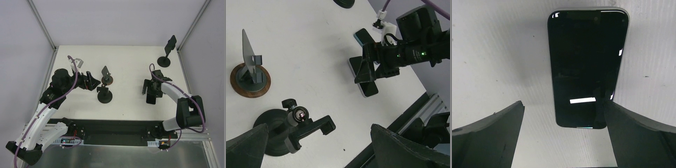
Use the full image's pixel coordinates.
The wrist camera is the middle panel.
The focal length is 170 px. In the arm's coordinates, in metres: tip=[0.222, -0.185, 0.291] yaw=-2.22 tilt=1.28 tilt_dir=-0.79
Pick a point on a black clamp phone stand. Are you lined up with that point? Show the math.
Black clamp phone stand: pixel (300, 127)
Spot straight below the gripper: (289, 143)
Offset right in the picture: about 0.015 m
Offset up in the picture: about 0.024 m
Picture right, in the arm's axes = (cos(yaw), sin(yaw)) = (cos(-2.22), sin(-2.22)) = (-0.605, -0.797)
Picture up, in the arm's axes = (-sin(yaw), cos(yaw)) = (0.797, -0.605)
Move = offset right * picture right + offset up * picture up = 0.015 * (-0.605, -0.797) + 0.024 * (0.797, -0.605) = (0.010, -0.026) m
Goal = tip + move = (0.222, -0.185) + (0.010, -0.026) = (0.232, -0.211) m
Length of the move = sqrt(0.010^2 + (-0.026)^2) = 0.028 m
Lined up (within 0.02 m)? 0.028 >= 0.02, so no
